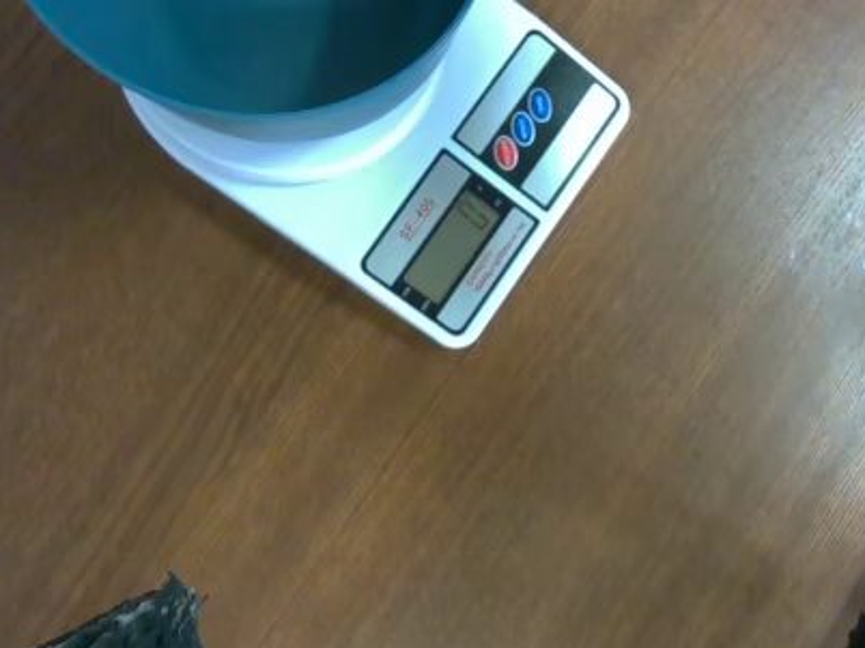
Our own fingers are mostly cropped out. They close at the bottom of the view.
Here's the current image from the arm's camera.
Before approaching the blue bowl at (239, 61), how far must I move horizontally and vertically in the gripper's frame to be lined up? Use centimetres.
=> Shift 12.4 cm left and 6.7 cm up.
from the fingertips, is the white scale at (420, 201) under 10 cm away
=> No.
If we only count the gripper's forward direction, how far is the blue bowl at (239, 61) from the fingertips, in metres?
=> The blue bowl at (239, 61): 0.252 m.
